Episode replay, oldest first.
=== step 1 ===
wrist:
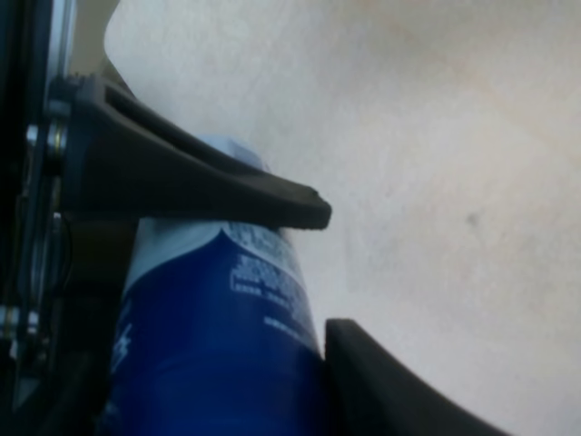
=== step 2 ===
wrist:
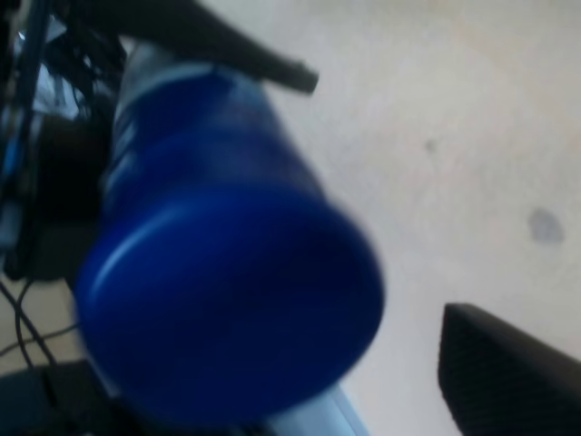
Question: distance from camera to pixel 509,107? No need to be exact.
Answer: 38cm or so.

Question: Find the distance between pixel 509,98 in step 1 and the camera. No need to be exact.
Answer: That's 39cm.

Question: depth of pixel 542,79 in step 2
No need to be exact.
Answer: I'd estimate 37cm.

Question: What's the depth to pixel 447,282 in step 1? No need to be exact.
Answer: Close to 41cm.

